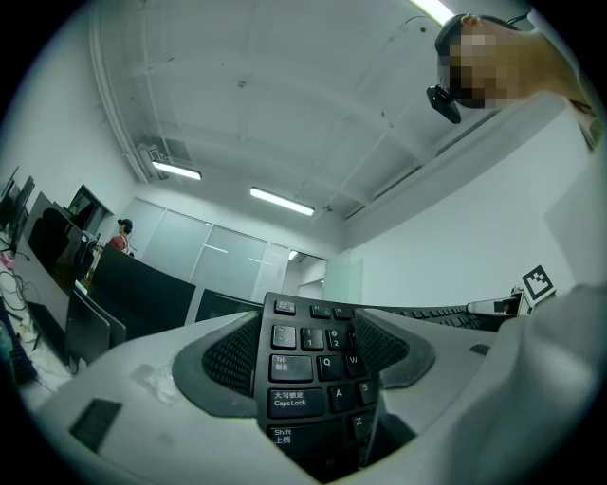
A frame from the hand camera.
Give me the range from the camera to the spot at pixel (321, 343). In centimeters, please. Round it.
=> 8
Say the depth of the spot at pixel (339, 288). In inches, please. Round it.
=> 105
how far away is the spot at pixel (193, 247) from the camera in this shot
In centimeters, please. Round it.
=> 229
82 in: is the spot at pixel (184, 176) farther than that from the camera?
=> Yes.
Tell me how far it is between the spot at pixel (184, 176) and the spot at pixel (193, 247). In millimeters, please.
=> 1862
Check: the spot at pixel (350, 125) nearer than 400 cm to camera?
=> Yes.
